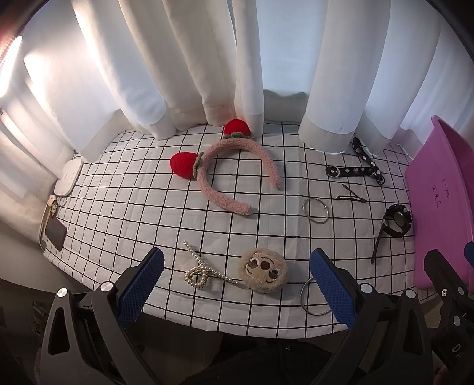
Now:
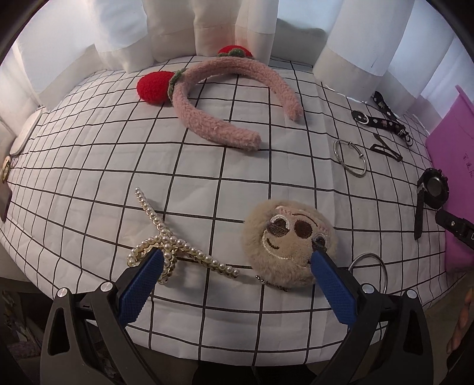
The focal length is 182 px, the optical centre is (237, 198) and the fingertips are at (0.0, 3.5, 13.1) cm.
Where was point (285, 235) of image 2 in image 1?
[255, 267]
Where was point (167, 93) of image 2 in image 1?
[193, 175]
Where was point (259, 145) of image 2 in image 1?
[251, 212]
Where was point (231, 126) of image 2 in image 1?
[234, 202]
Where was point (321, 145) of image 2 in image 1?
[293, 205]
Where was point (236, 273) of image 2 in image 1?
[237, 283]
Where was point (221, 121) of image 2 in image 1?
[228, 199]
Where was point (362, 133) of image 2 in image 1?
[331, 185]
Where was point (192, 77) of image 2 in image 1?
[207, 159]
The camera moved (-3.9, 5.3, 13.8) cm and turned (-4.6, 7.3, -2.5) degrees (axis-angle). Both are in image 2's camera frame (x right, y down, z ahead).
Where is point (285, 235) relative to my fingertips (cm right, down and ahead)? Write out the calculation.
Match in image 1: (255, 267)
Lens distortion: small
Without the rotation = (255, 267) rotated by (4.6, -7.3, 2.5) degrees = (229, 251)
Shift in x = 229 − 285 = -56 px
Pixels from centre = 229 − 237 = -8 px
Depth = (focal length × move right − pixels from centre × move ahead) ÷ shift = (182 × (-3.9) − (-8) × 13.8) ÷ (-56) = (-709.8 − (-110.4)) ÷ (-56) = -599.4 ÷ (-56) = 10.7 cm
Right of the camera ≈ 3.0 cm
Down from the camera ≈ 2.3 cm
Offset = (right, down, depth) − fingertips = (3.0, 2.3, 10.7) − (0.0, 3.5, 13.1) = (3.0, -1.2, -2.4) cm
Is that point where the fingertips would close? maybe
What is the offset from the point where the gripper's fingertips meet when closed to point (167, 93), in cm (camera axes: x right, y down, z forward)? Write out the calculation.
Match in image 1: (193, 175)
Lens distortion: too large to triangulate
Estimated depth ≈ 19.2 cm
Right of the camera ≈ -8.9 cm
Down from the camera ≈ -13.4 cm
Offset = (right, down, depth) − fingertips = (-8.9, -13.4, 19.2) − (0.0, 3.5, 13.1) = (-8.9, -16.9, 6.1) cm
Is that point where the fingertips would close? no
